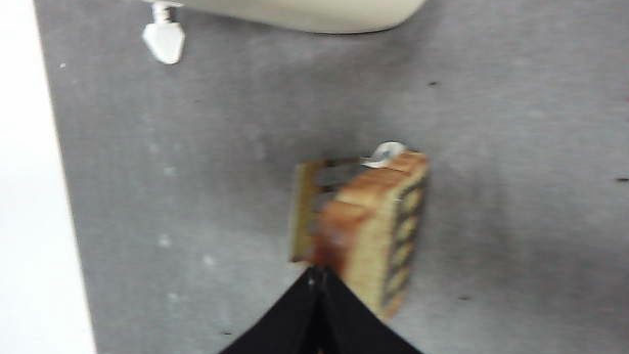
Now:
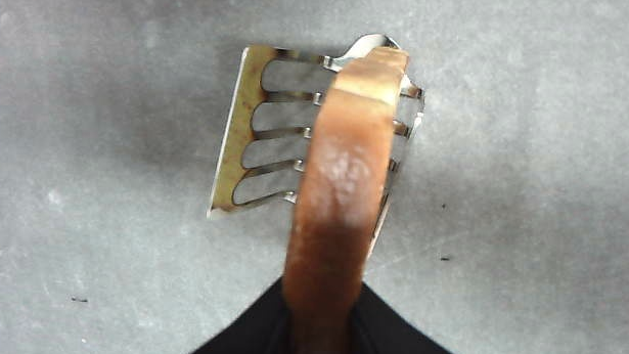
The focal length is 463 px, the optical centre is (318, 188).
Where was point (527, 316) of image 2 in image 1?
[529, 341]
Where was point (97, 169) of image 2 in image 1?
[232, 240]
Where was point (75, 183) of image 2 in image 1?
[220, 250]
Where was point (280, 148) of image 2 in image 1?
hidden
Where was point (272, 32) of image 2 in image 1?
[329, 144]
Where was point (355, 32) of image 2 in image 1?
[378, 140]
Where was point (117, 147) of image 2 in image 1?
[243, 225]
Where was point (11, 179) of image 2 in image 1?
[183, 249]
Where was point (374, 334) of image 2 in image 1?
on the gripper
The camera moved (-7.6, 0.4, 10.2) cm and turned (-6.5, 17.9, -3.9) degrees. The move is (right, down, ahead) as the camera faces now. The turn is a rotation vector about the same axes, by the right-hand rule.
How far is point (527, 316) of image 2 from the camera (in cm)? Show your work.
Same point in image 1: (529, 341)
Lens distortion: small
Without the rotation = (529, 341) rotated by (6.5, -17.9, 3.9) degrees = (360, 282)
Disparity in x = 360 − 527 = -167 px
Pixels from centre = 360 − 318 = 42 px
Depth = (focal length × move right − pixels from centre × move ahead) ÷ disparity = (463 × (-7.6) − 42 × 10.2) ÷ (-167) = (-3518.8 − 428.4) ÷ (-167) = -3947.2 ÷ (-167) = 23.6 cm
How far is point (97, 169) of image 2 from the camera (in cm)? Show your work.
Same point in image 1: (232, 240)
Lens distortion: small
Without the rotation = (232, 240) rotated by (6.5, -17.9, 3.9) degrees = (66, 178)
Disparity in x = 66 − 97 = -31 px
Pixels from centre = 66 − 318 = -252 px
Depth = (focal length × move right − pixels from centre × move ahead) ÷ disparity = (463 × (-7.6) − (-252) × 10.2) ÷ (-31) = (-3518.8 − (-2570.4)) ÷ (-31) = -948.4 ÷ (-31) = 30.6 cm
